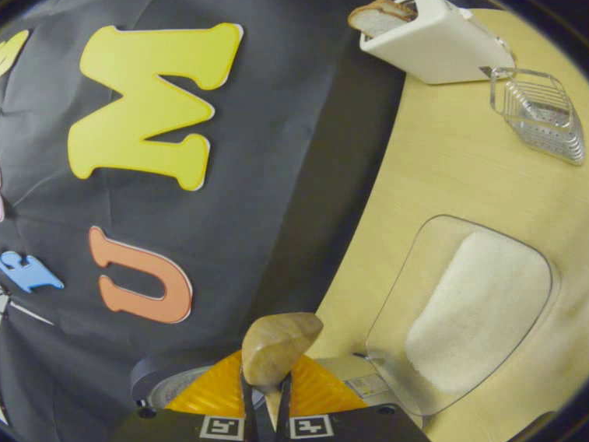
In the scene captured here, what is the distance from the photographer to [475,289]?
0.919 feet

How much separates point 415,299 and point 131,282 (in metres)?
0.64

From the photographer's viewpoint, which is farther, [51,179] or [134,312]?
[134,312]

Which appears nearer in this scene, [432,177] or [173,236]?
[432,177]

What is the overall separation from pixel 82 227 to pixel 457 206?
755 mm

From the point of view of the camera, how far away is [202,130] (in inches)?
15.84

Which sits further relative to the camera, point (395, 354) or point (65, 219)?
point (65, 219)

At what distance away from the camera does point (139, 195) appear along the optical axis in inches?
17.39

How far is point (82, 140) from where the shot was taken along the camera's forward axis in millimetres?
342

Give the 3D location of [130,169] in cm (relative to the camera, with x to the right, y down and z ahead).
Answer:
(-30.3, -12.5, 40.8)

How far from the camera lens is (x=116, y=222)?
460 mm

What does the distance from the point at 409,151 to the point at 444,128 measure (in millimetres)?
101

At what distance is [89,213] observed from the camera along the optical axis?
435 millimetres

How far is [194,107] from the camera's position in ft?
1.23

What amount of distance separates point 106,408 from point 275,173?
985 mm

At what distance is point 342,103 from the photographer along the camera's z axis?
425 mm

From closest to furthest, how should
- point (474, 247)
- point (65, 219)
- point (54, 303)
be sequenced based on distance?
point (474, 247), point (65, 219), point (54, 303)

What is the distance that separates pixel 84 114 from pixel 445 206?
66.2cm

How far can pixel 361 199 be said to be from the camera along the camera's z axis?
0.57m

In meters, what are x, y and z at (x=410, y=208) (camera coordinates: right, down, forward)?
(0.220, -0.034, 0.451)

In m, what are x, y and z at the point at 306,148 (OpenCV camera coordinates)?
(0.026, -0.152, 0.456)

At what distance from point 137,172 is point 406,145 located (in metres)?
0.54

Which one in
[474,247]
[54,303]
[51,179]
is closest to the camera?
[474,247]
